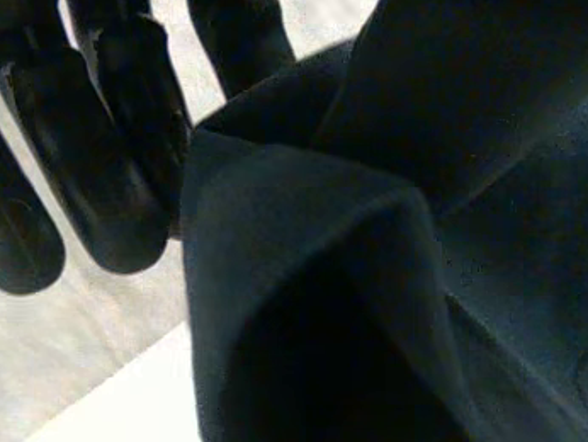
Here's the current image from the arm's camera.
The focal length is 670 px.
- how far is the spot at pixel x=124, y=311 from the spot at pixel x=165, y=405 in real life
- It's about 0.172 m.
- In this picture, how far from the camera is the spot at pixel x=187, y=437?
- Approximately 0.525 m.
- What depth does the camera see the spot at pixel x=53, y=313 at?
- 0.687 m or so.
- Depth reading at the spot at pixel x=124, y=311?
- 0.737 m, roughly.
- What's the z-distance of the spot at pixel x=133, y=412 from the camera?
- 0.614 m or so.
